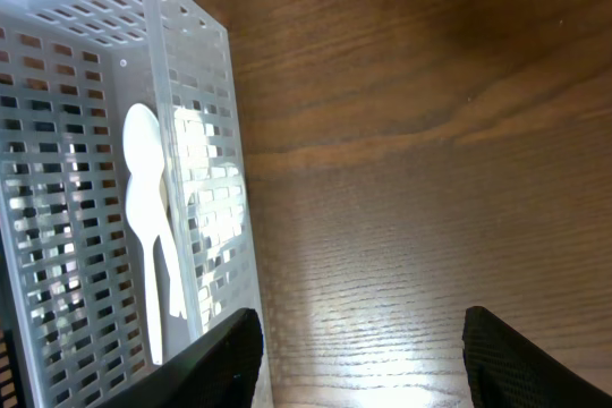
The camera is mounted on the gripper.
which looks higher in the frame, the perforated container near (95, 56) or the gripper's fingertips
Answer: the perforated container near (95, 56)
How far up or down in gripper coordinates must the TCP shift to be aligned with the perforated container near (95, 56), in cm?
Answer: up by 5.7
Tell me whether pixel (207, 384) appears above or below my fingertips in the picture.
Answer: below
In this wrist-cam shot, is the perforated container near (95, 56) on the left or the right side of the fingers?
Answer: left
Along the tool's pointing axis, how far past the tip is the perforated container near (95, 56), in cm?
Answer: 23.4
